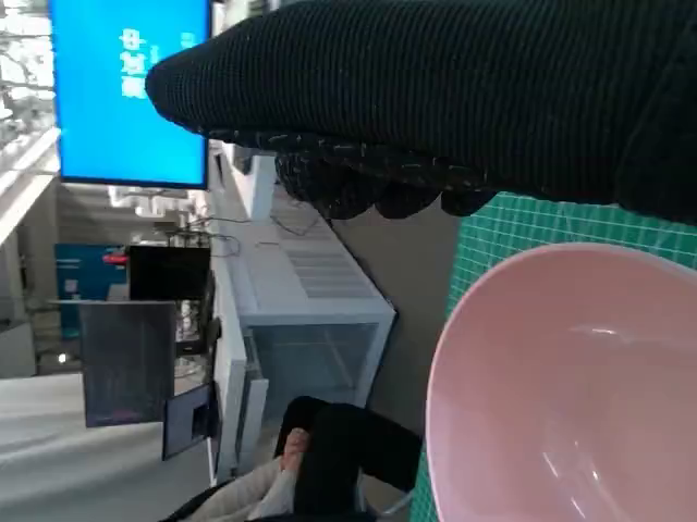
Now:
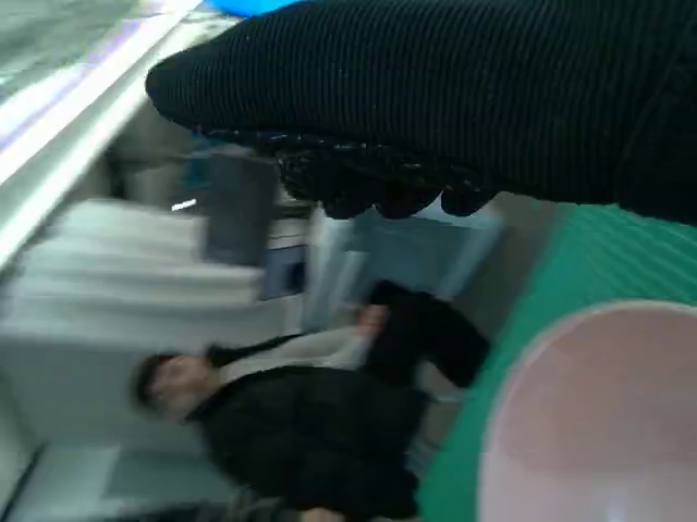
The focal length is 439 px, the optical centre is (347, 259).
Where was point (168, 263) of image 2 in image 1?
[46, 437]
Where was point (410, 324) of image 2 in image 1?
[332, 443]
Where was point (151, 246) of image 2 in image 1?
[21, 421]
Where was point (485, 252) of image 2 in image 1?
[386, 342]
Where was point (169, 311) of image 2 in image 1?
[53, 497]
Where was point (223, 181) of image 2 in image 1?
[103, 334]
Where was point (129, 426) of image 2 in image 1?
out of view
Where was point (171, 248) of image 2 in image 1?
[48, 417]
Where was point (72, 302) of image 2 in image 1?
out of view
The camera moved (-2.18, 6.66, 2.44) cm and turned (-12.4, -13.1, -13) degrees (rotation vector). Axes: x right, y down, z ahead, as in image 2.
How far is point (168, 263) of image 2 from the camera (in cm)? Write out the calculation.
Same point in image 1: (46, 437)
Lens distortion: small
Without the rotation = (46, 437) rotated by (12.4, 13.1, 13) degrees = (168, 271)
Parallax in y = 271 - 263 = 8 px, too small to triangulate
Estimated depth ≈ 355.9 cm
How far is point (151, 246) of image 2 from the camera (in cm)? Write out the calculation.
Same point in image 1: (21, 421)
Lens distortion: small
Without the rotation = (21, 421) rotated by (12.4, 13.1, 13) degrees = (151, 253)
Parallax in y = 253 - 246 = 7 px, too small to triangulate
Estimated depth ≈ 369.6 cm
